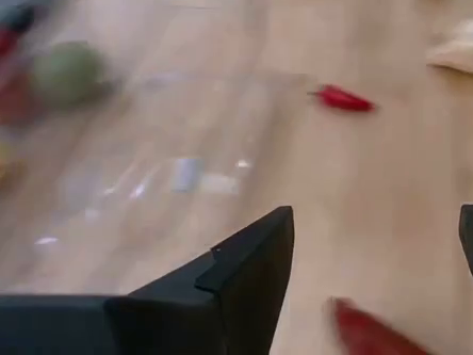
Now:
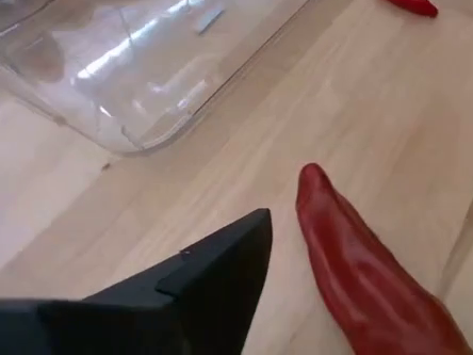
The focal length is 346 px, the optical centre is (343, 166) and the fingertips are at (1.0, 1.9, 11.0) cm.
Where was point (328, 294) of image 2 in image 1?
out of view
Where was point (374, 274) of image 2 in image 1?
out of view
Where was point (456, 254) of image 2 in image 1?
[464, 324]
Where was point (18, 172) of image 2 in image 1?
out of view
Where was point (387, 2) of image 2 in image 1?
[332, 108]
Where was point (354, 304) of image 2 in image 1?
out of view
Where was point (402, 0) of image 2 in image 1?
[346, 104]
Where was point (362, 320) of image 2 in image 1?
out of view
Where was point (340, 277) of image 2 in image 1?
out of view
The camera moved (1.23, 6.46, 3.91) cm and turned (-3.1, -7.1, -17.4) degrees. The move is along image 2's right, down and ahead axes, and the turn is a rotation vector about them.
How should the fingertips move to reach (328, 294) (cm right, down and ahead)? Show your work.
In image 1: out of view, so can't triangulate
Depth by eye ≈ 14.3 cm
Right of the camera = (x - centre x) × depth / focal length = (328 - 343) × 14.3 / 346 = -0.6 cm
Down from the camera = (y - centre y) × depth / focal length = (294 - 166) × 14.3 / 346 = 5.3 cm
Offset = (right, down, depth) - fingertips = (-0.6, 5.3, 14.3) - (1.0, 1.9, 11.0) = (-1.6, 3.4, 3.3) cm
Between the fingers? no
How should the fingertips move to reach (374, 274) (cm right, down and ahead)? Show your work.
In image 1: out of view, so can't triangulate
Depth by eye ≈ 14.1 cm
Right of the camera = (x - centre x) × depth / focal length = (374 - 343) × 14.1 / 346 = 1.3 cm
Down from the camera = (y - centre y) × depth / focal length = (274 - 166) × 14.1 / 346 = 4.4 cm
Offset = (right, down, depth) - fingertips = (1.3, 4.4, 14.1) - (1.0, 1.9, 11.0) = (0.3, 2.5, 3.1) cm
Between the fingers? no
